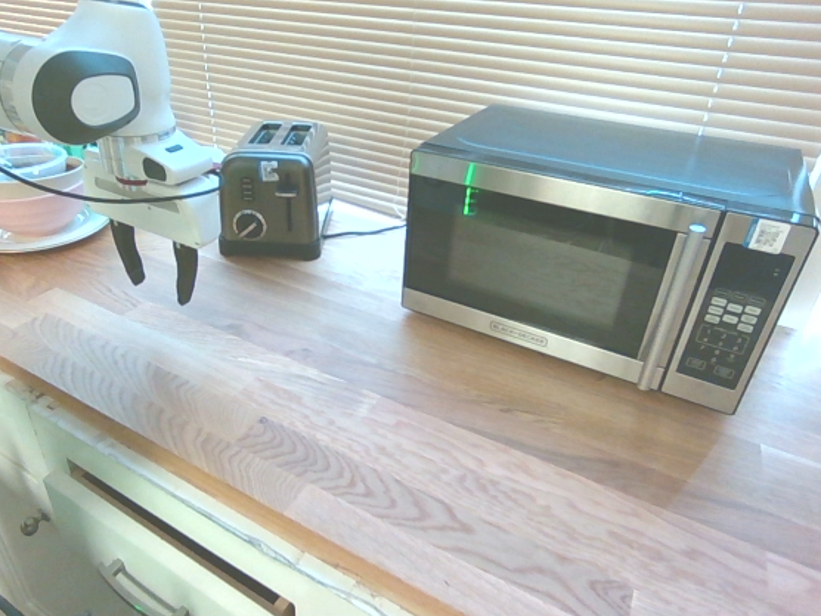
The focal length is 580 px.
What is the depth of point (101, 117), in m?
0.55
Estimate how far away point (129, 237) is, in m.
0.74
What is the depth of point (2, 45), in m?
0.54
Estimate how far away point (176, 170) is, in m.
0.61
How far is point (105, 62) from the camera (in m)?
0.54
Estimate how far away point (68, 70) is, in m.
0.51
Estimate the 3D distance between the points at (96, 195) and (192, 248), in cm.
14.2
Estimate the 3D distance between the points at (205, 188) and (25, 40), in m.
0.21
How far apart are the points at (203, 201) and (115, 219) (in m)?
0.16
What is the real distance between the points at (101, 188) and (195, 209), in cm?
15.7
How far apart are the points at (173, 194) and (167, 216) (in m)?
0.04
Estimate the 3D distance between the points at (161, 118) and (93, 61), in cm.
10.7
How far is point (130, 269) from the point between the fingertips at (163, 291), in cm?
5.1
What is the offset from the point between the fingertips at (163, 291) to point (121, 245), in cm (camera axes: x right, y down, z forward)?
-4.9, -5.9, -1.5
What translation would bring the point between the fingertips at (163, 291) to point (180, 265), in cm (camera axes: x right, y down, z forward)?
4.1, -3.3, -6.3
